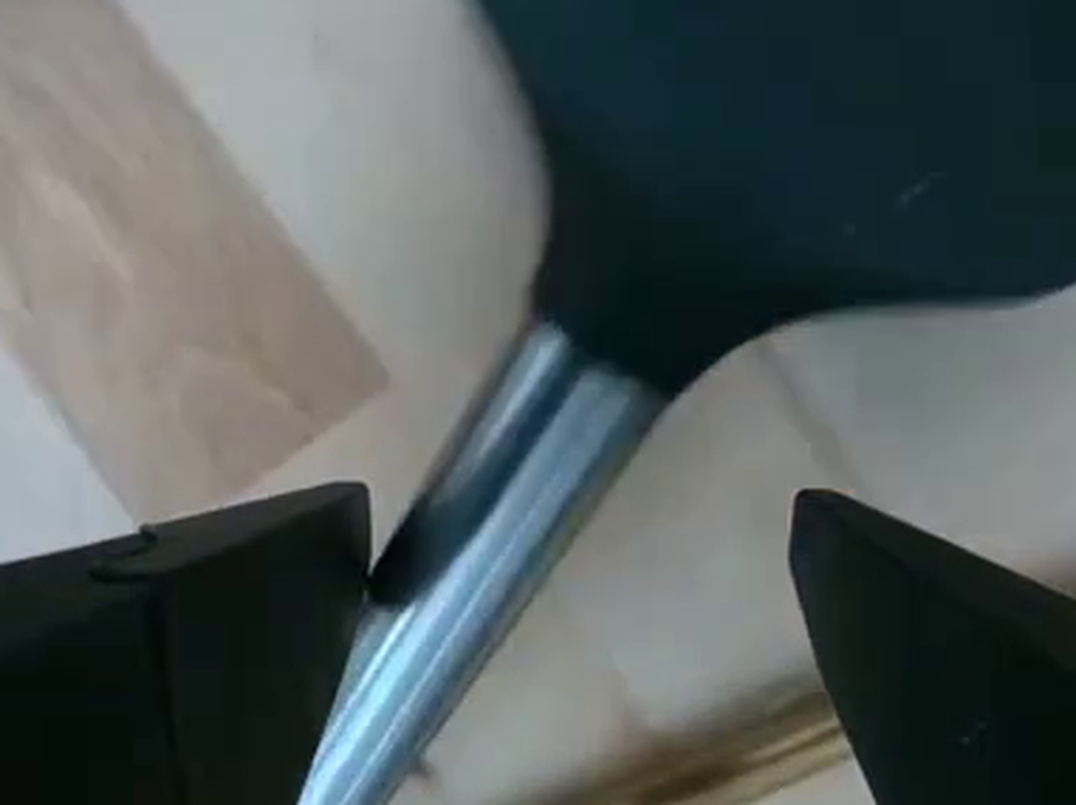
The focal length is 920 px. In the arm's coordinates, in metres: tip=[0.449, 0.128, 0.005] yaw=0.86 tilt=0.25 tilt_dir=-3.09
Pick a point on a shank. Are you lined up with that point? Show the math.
Shank: at (481, 535)
Where the gripper would land: (586, 524)
Gap right in the image ≈ -0.011 m
Gap up in the image ≈ 0.000 m
Image right, in the arm's axes = (cos(yaw), sin(yaw)) = (cos(0.86), sin(0.86)) = (0.652, 0.758)
Image up, in the arm's axes = (-sin(yaw), cos(yaw)) = (-0.758, 0.652)
Move = gap right × image right + gap up × image up = -0.011 × (0.652, 0.758) + 0.000 × (-0.758, 0.652) = (-0.007, -0.008) m
Goal = tip + move = (0.449, 0.128) + (-0.007, -0.008) = (0.442, 0.120) m
Length of the move = √((-0.007)² + (-0.008)²) = 0.011 m
Lined up (within 0.02 m)? 0.011 < 0.02, so yes
